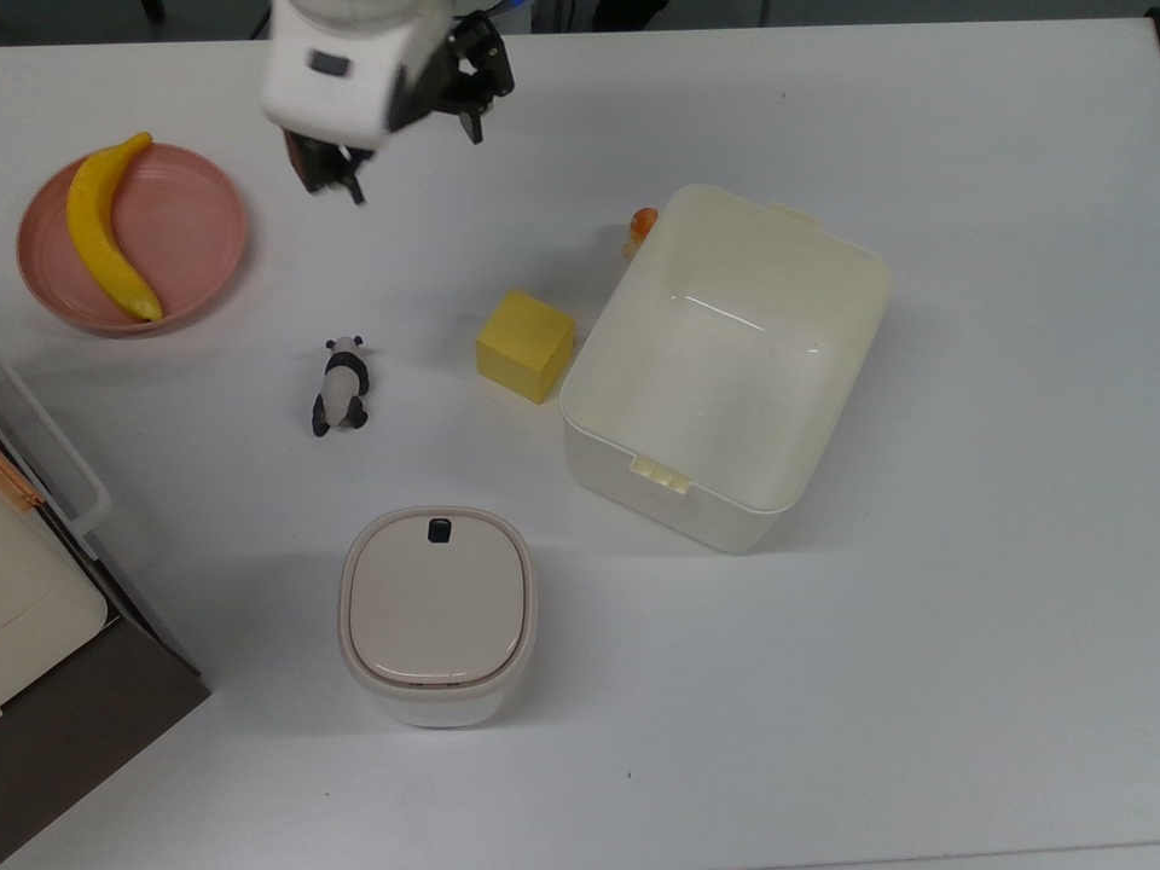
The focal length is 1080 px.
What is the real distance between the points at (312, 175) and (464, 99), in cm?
10.8
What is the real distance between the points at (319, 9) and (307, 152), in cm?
13.4
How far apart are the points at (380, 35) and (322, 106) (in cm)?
4.5
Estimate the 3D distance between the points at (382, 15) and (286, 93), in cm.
6.2
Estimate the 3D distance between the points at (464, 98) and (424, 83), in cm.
8.2
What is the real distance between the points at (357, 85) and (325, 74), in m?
0.017
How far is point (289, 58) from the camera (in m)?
0.539
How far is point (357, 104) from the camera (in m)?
0.537
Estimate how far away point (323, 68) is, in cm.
53.8
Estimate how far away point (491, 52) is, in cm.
65.6
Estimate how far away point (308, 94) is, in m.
0.538
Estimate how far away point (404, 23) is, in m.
0.535
